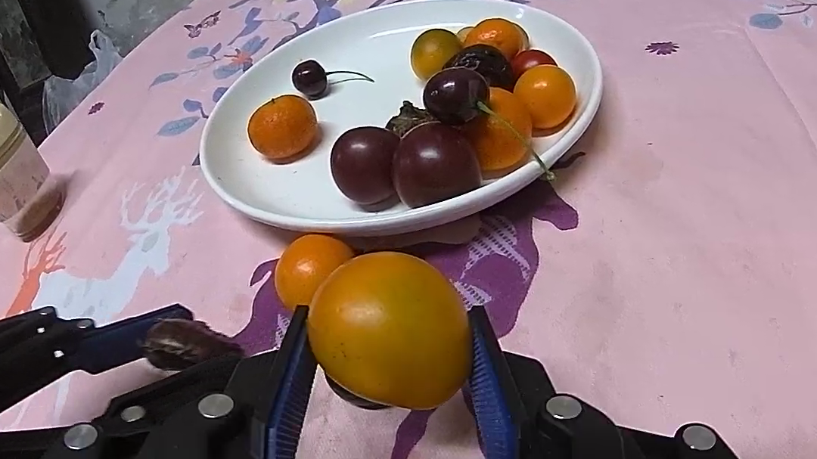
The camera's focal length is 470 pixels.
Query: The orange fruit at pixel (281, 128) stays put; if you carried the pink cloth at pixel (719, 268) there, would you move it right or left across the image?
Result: left
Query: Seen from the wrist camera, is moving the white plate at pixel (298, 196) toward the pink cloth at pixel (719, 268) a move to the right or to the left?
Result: right
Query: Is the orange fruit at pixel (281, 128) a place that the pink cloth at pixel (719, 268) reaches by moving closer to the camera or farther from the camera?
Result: farther
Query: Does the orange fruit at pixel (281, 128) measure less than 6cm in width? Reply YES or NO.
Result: YES
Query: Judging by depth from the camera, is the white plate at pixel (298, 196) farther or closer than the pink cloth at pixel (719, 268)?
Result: farther
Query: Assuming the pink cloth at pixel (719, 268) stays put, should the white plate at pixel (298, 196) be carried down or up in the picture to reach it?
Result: down
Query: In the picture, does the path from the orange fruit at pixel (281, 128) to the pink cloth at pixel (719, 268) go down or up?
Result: down
